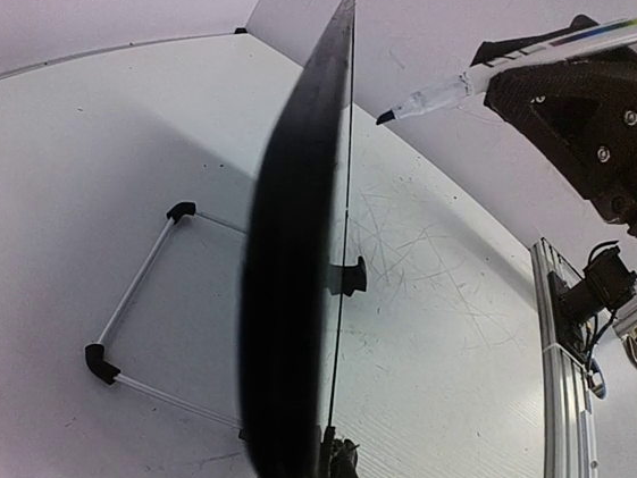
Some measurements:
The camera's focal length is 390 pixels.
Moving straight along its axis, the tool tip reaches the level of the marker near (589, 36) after 7 cm.
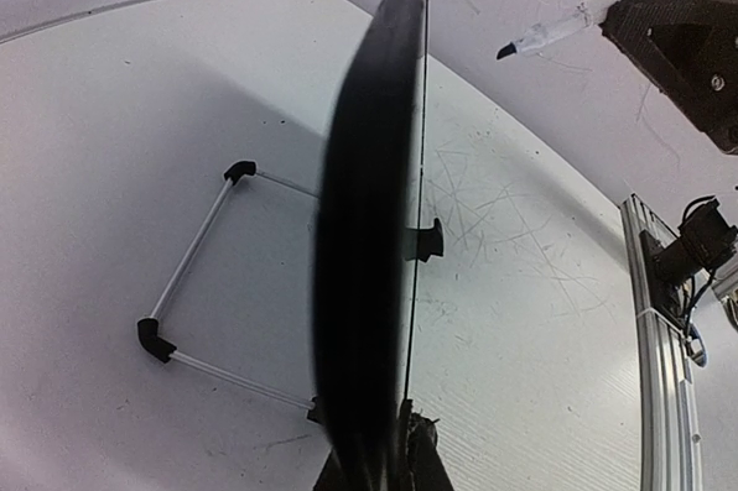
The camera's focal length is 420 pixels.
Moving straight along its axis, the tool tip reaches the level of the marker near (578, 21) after 8 cm.
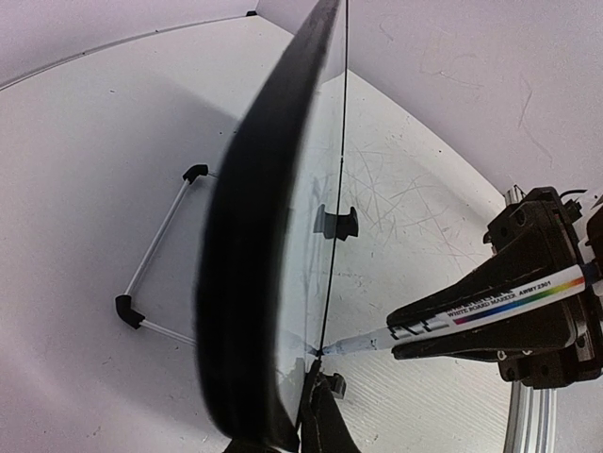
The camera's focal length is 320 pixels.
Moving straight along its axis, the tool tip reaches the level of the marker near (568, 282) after 1 cm.
